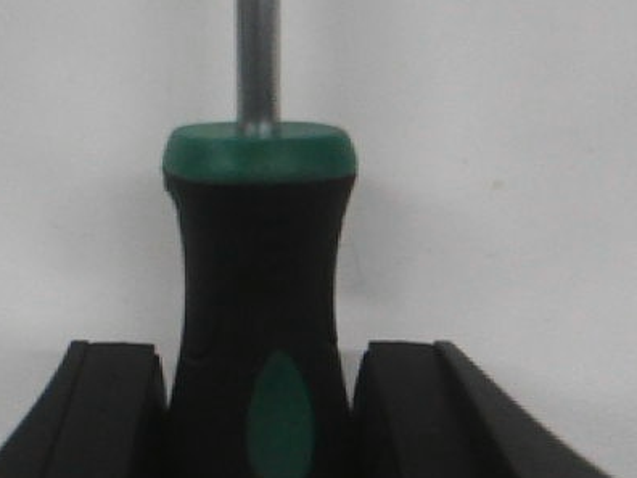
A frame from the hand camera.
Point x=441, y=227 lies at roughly 13.0 cm from the camera.
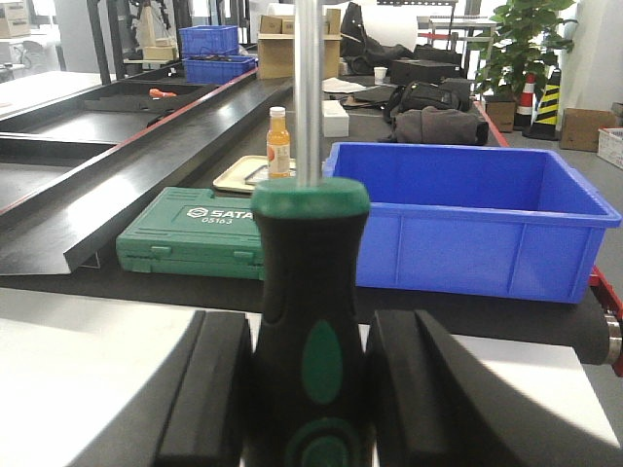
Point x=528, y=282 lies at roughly 80.8 cm from the camera.
